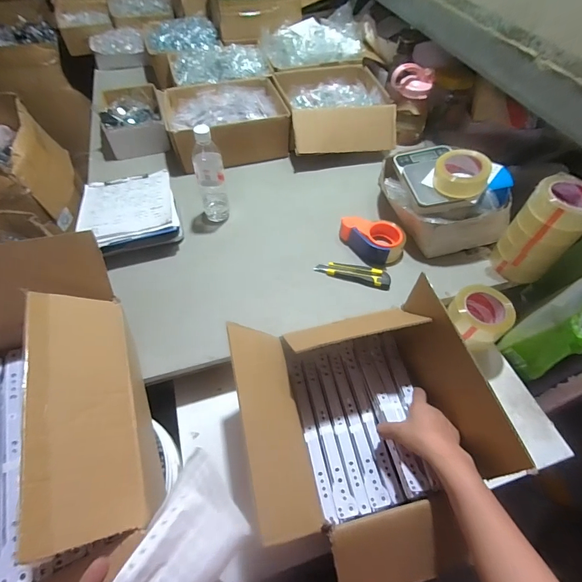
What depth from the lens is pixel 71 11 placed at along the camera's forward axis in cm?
146.5

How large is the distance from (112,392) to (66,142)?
162.8 cm

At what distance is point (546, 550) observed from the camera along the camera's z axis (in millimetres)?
1116

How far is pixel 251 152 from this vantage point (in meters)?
0.957

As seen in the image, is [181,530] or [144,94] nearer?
[181,530]

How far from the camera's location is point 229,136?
0.899m

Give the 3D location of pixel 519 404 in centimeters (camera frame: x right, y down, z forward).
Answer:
(46.7, 23.2, 69.3)

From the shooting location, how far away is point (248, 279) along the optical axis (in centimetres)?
75.9

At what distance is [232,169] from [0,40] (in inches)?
50.22

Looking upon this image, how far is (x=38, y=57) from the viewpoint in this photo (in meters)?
1.419

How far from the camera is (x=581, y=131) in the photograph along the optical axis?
2.086ft

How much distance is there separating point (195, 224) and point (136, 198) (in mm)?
162

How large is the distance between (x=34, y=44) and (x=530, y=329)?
2.050 meters

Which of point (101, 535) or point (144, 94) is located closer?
point (101, 535)

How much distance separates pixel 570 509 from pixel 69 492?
4.627 ft

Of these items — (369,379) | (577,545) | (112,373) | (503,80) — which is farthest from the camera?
(577,545)

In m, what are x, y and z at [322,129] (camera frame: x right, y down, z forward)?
(0.084, -0.438, 0.922)

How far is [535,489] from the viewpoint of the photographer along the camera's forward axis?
117.6 centimetres

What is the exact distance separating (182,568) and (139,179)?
0.880m

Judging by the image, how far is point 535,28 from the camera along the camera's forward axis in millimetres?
655

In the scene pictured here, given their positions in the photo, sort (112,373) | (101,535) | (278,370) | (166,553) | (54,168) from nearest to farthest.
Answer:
(166,553)
(101,535)
(112,373)
(278,370)
(54,168)

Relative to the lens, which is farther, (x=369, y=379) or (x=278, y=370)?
(x=369, y=379)

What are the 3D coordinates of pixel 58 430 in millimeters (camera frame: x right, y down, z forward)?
(-258, 155, 377)
